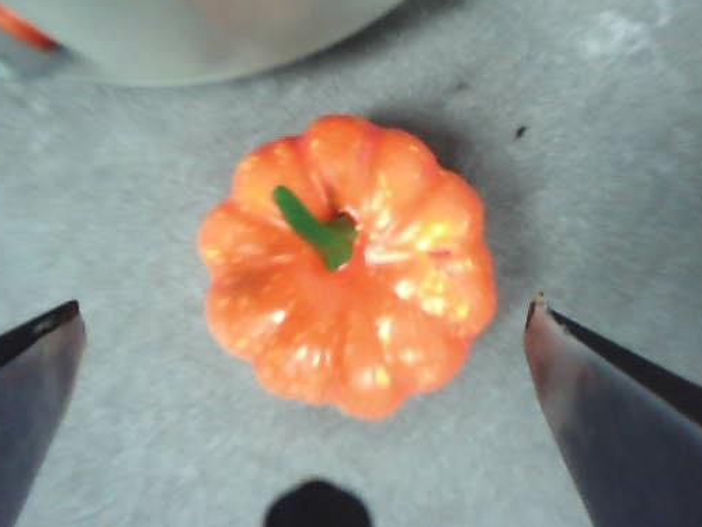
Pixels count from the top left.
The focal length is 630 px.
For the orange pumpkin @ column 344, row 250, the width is 7.5 centimetres.
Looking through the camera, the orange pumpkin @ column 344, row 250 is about 16.0 centimetres away.
